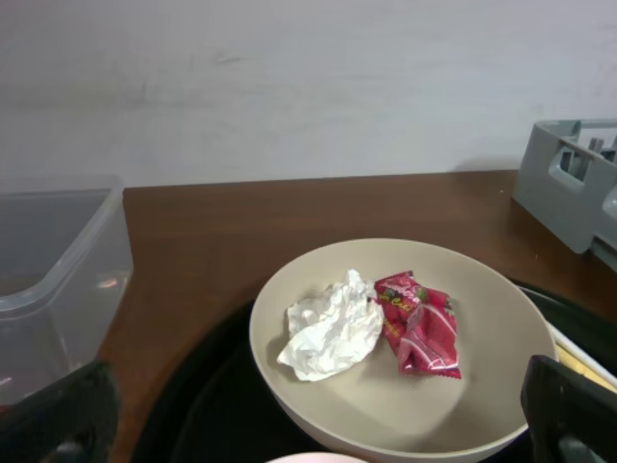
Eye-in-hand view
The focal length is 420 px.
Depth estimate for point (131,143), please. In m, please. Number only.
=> 0.58
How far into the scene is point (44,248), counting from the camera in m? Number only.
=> 0.41
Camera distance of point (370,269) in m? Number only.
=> 0.36
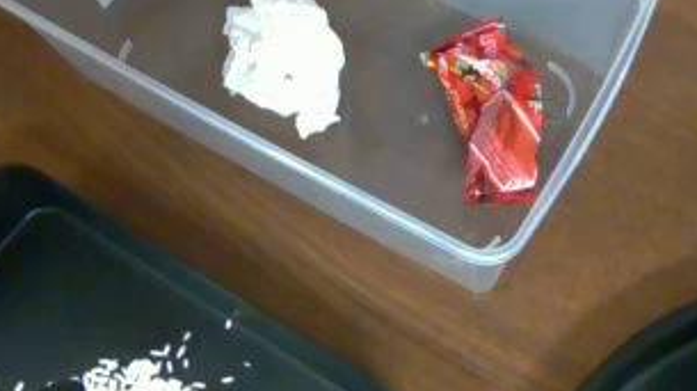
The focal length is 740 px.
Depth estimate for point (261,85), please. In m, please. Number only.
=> 0.45
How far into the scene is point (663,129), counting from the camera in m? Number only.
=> 0.43
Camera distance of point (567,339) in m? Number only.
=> 0.39
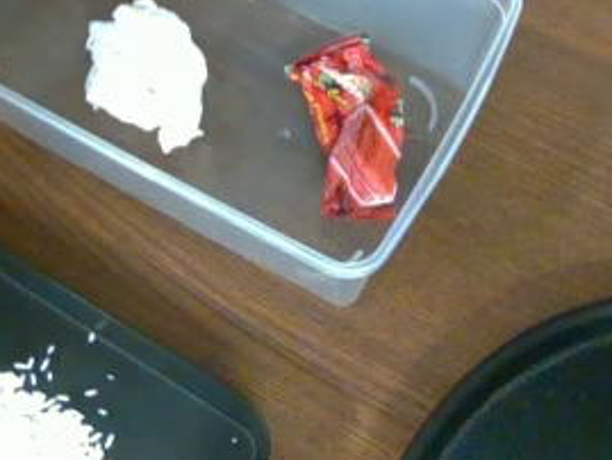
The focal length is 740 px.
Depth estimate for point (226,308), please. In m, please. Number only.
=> 0.41
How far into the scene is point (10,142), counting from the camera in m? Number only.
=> 0.45
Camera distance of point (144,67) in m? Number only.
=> 0.43
